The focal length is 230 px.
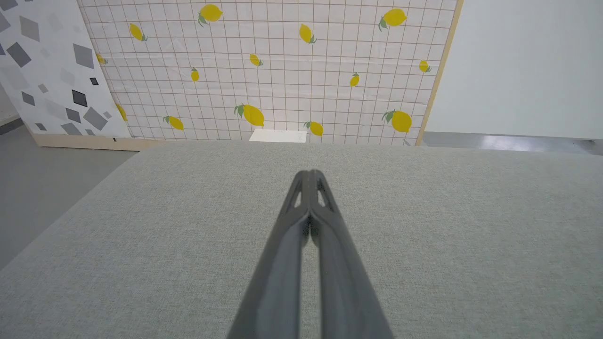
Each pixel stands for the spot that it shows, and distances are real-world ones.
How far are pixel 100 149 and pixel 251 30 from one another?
0.986 metres

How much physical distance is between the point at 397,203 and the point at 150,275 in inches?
11.30

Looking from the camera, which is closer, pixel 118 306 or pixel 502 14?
pixel 118 306

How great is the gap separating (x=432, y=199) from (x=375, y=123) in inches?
26.63

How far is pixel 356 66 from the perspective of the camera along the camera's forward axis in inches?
32.32

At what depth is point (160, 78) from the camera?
2.935 feet

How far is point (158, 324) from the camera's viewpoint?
7.37 inches

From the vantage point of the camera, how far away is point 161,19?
775 millimetres

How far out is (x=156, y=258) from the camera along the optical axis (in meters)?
0.239

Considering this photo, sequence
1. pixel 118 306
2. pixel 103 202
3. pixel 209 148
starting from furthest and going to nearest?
pixel 209 148 → pixel 103 202 → pixel 118 306

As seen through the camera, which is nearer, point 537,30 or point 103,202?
point 103,202

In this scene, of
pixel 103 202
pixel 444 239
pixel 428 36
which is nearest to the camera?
pixel 444 239

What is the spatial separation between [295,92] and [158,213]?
27.55 inches

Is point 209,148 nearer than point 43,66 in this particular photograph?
Yes

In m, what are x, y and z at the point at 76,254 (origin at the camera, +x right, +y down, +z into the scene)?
(-0.248, 0.105, 0.245)

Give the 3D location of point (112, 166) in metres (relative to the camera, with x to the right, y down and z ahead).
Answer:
(-0.849, 0.028, 1.030)

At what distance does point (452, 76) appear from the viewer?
0.967 metres

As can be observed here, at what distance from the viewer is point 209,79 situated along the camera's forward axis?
2.897 ft

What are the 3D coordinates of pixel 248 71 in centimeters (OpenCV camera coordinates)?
(-19.2, -32.9, 85.7)

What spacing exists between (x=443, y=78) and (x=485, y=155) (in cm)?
72.7

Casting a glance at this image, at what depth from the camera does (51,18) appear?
0.784 meters

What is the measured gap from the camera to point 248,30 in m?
0.780

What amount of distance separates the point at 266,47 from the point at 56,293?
31.70 inches
